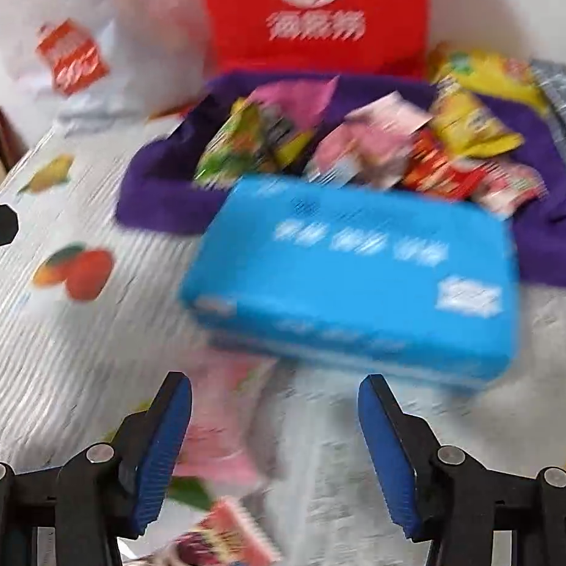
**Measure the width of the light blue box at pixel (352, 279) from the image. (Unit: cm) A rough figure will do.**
The width across the light blue box at pixel (352, 279) works out to 9 cm.

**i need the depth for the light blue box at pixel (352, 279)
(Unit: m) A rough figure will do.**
In this image, the depth of the light blue box at pixel (352, 279) is roughly 0.16 m.

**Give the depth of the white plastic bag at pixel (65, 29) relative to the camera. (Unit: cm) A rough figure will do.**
Seen from the camera, the white plastic bag at pixel (65, 29) lies at a depth of 29 cm.

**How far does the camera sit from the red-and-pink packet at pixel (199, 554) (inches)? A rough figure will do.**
Along the camera's viewing axis, the red-and-pink packet at pixel (199, 554) is 5 in out.

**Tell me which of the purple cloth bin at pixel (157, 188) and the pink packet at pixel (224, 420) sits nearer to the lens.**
Of the purple cloth bin at pixel (157, 188) and the pink packet at pixel (224, 420), the lower depth value goes to the pink packet.

